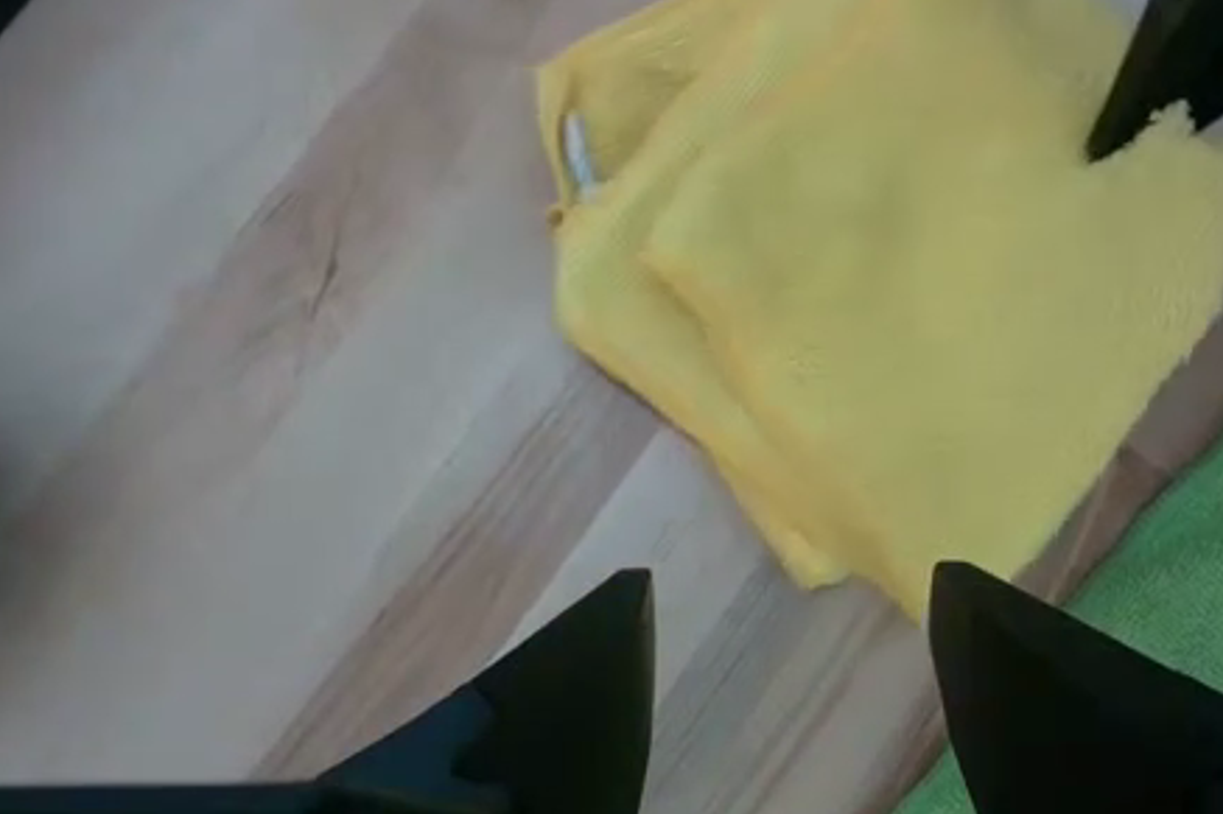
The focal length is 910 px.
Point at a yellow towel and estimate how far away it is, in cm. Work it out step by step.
Pixel: (899, 297)
Endpoints: (673, 1), (1109, 455)
Apparent size = √((1109 − 673)² + (455 − 1)²) = 629 px
Real size ≈ 17.3 cm
Depth = focal length × real size / apparent size = 910 × 17.3 / 629 = 25.0 cm
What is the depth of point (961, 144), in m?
0.228
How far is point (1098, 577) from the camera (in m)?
0.245
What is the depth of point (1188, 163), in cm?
21.0
